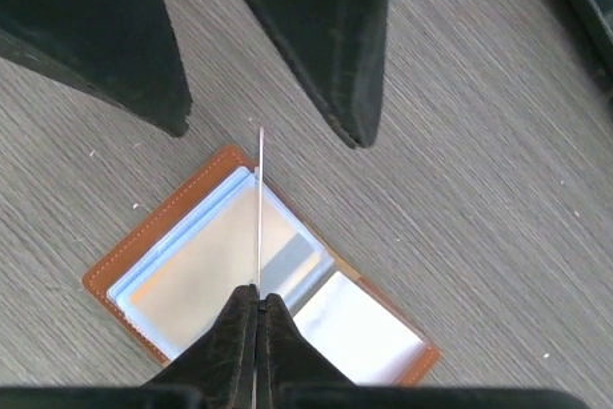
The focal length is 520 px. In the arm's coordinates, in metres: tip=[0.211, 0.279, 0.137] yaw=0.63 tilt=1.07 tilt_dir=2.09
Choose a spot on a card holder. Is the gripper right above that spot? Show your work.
Card holder: at (137, 271)
Where the gripper would land: (215, 319)
Offset right in the image: about -0.039 m
Offset up in the image: about 0.022 m
Image right, in the arm's axes = (cos(yaw), sin(yaw)) = (cos(0.63), sin(0.63)) = (0.808, 0.589)
Image up, in the arm's axes = (-sin(yaw), cos(yaw)) = (-0.589, 0.808)
Move = offset right * image right + offset up * image up = -0.039 * (0.808, 0.589) + 0.022 * (-0.589, 0.808) = (-0.044, -0.005) m
Target = tip + move = (0.211, 0.279) + (-0.044, -0.005) = (0.167, 0.274) m
Distance to move = sqrt((-0.044)^2 + (-0.005)^2) = 0.044 m
Lined up (within 0.02 m)? 0.044 >= 0.02, so no
